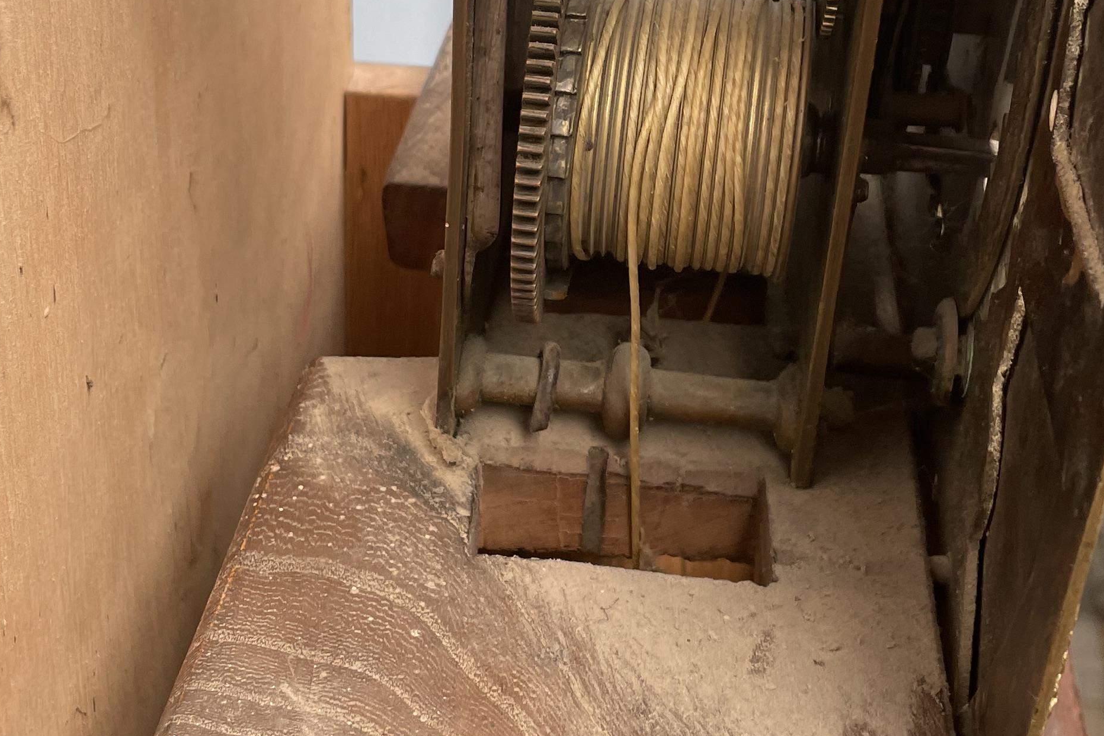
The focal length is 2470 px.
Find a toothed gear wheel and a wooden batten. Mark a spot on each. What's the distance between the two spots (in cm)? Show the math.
Toothed gear wheel: pixel (549, 114), depth: about 47.7 cm
Wooden batten: pixel (367, 222), depth: about 71.0 cm
Offset across the image: about 6.3 cm
Depth offset = 71.0 - 47.7 = 23.3 cm
Total distance = sqrt(offset across the image^2 + depth offset^2) = sqrt(6.3^2 + 23.3^2) = 24.1 cm
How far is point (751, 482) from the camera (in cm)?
49.0
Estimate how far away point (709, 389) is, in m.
0.50
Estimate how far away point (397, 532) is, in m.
0.46
